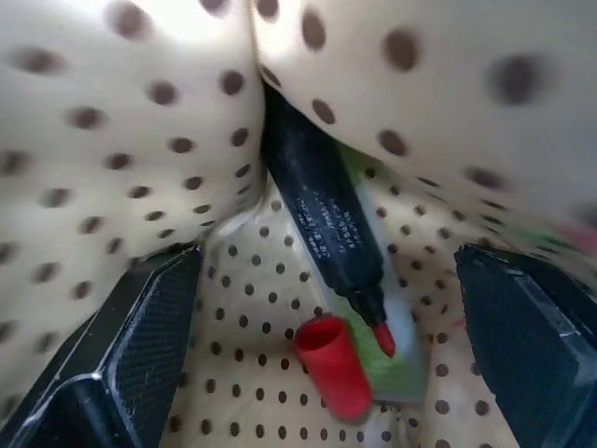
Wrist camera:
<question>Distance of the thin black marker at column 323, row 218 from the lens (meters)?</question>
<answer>About 0.108 m.</answer>
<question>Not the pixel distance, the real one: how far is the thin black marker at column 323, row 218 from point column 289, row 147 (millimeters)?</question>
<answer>About 23 mm.</answer>
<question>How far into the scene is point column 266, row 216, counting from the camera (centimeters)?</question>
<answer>About 12.3 cm.</answer>
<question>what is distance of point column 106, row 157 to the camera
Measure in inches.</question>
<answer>About 2.6 in.</answer>
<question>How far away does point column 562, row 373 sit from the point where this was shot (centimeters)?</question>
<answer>About 6.0 cm.</answer>
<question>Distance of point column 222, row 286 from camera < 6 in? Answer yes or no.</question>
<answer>Yes.</answer>
